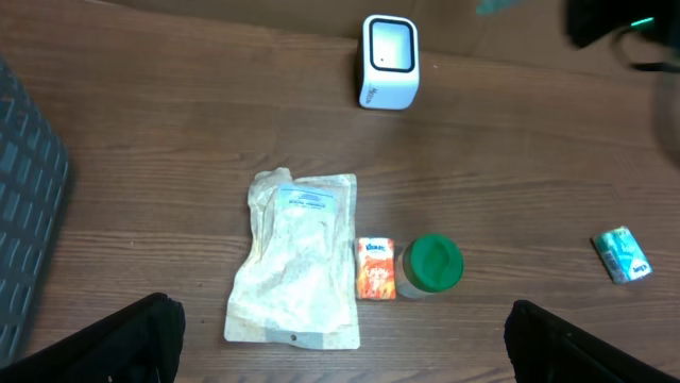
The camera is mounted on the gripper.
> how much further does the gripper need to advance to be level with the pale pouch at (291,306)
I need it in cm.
23.2 cm
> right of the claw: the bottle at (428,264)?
yep
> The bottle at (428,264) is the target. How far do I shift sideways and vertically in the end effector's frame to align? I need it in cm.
right by 9.9 cm; down by 17.3 cm
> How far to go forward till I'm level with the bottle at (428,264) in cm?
24.6 cm
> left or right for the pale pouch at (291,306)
left
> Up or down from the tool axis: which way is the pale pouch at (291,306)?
down
